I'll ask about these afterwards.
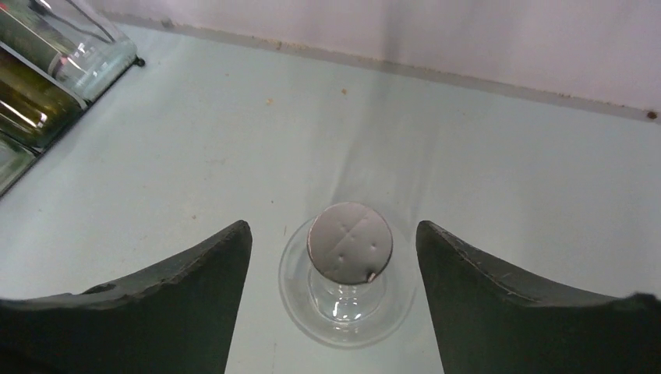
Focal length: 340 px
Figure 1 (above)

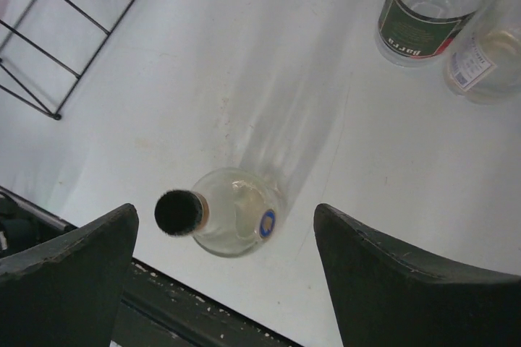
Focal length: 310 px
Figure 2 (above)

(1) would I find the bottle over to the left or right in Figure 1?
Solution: left
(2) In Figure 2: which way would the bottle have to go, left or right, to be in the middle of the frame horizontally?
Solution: left
